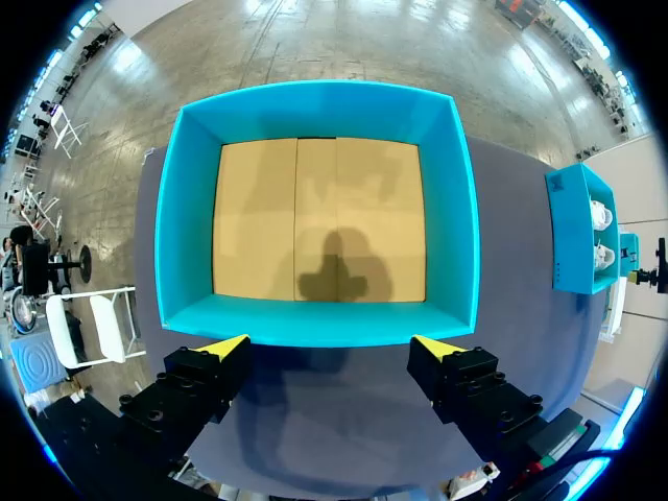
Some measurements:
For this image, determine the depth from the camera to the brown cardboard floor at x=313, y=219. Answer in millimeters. 338 mm
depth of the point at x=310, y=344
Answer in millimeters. 204 mm
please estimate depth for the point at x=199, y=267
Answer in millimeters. 298 mm
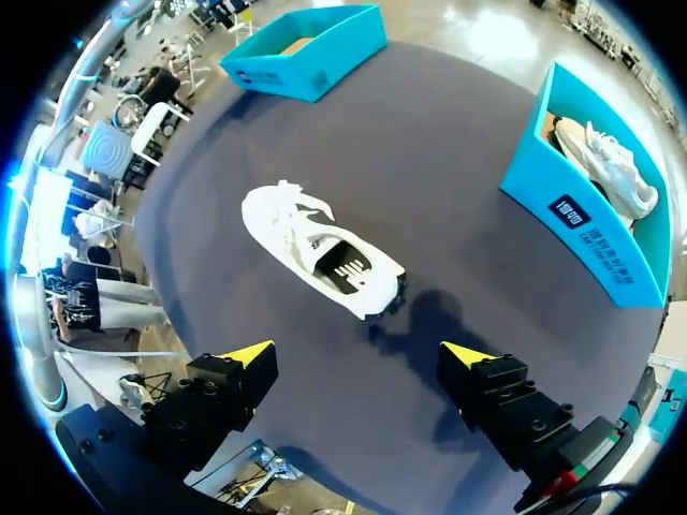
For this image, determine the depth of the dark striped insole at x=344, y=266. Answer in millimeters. 299 mm
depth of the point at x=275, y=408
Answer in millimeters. 333 mm
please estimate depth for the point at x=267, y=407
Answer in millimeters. 337 mm
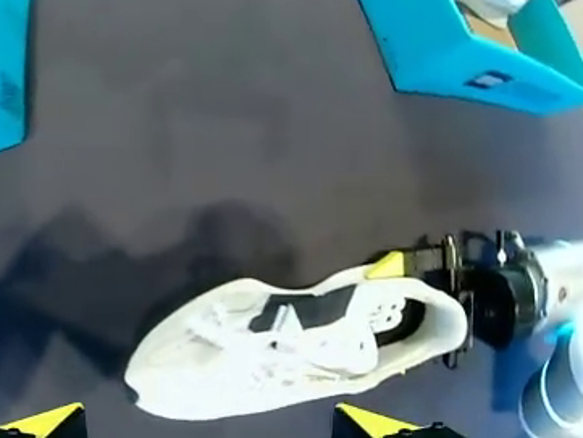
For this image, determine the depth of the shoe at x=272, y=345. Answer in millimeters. 241 mm
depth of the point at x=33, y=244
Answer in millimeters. 257 mm
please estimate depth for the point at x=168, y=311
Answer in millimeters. 291 mm
